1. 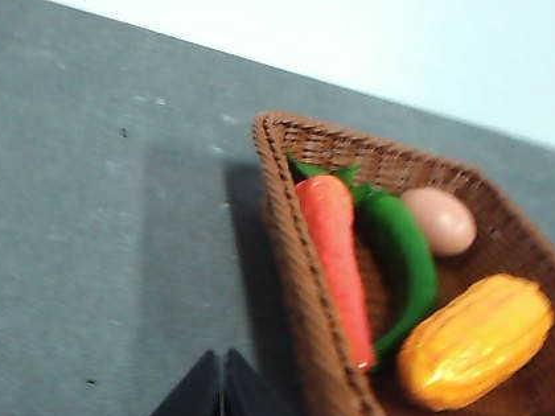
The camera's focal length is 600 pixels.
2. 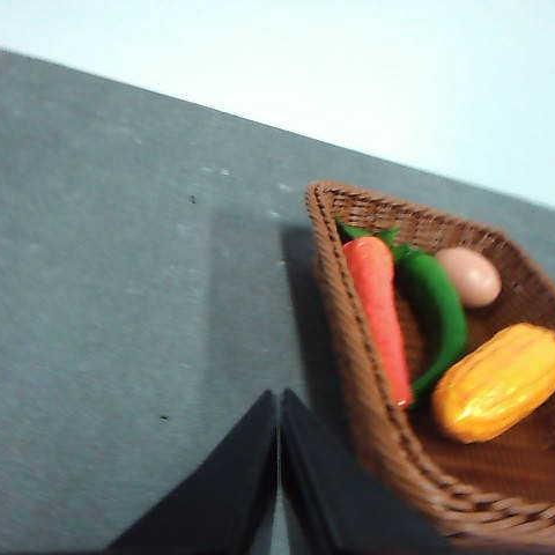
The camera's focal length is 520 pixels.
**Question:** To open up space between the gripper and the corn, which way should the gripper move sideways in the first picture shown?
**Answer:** left

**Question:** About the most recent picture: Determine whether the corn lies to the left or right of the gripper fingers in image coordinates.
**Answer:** right

